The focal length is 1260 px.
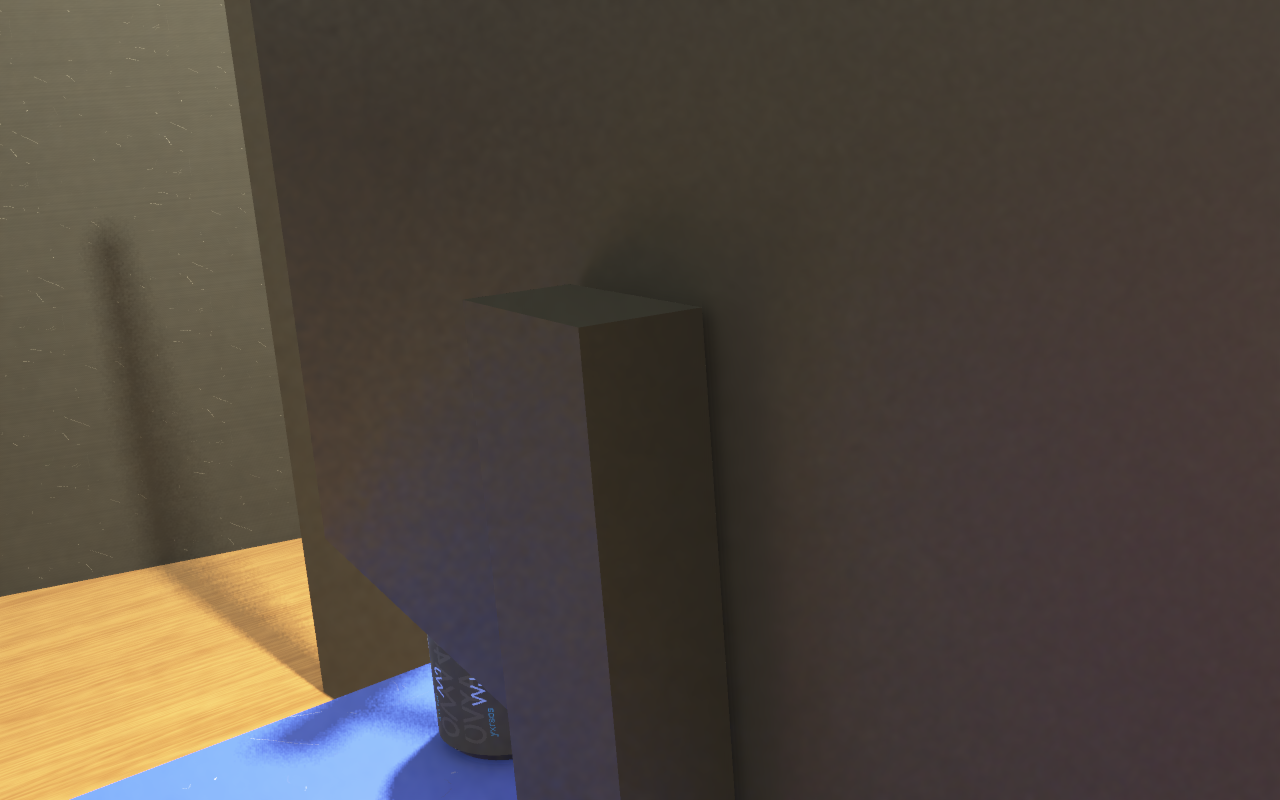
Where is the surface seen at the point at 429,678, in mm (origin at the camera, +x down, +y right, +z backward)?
(165, -125, -744)

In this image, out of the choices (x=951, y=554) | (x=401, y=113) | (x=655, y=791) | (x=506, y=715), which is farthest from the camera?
(x=506, y=715)

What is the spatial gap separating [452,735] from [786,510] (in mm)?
469

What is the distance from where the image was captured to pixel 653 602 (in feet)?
0.762

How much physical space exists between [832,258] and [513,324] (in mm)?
72

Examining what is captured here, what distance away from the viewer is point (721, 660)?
242 mm

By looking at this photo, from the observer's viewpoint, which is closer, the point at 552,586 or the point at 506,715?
the point at 552,586

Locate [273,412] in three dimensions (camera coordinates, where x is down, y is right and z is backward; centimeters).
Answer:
(2.9, -86.2, -295.4)

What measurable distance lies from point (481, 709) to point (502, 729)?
0.048 feet

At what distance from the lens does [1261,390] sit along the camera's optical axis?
0.133m

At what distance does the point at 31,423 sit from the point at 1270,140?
297.3 centimetres

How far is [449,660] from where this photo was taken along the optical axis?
2.071 feet

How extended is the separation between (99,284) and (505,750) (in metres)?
2.438

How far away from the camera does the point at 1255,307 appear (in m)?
0.132

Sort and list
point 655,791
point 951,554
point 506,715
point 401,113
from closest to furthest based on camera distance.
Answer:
1. point 951,554
2. point 655,791
3. point 401,113
4. point 506,715

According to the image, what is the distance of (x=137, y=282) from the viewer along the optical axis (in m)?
2.787

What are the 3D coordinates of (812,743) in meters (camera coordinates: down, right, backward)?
(0.061, 0.031, -0.223)

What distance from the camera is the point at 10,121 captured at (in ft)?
8.642

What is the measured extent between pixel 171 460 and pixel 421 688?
234.9cm

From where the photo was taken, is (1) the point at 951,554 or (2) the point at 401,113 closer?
(1) the point at 951,554

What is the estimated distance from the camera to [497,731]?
2.071 ft

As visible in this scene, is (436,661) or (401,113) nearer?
(401,113)

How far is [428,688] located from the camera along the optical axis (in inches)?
28.78
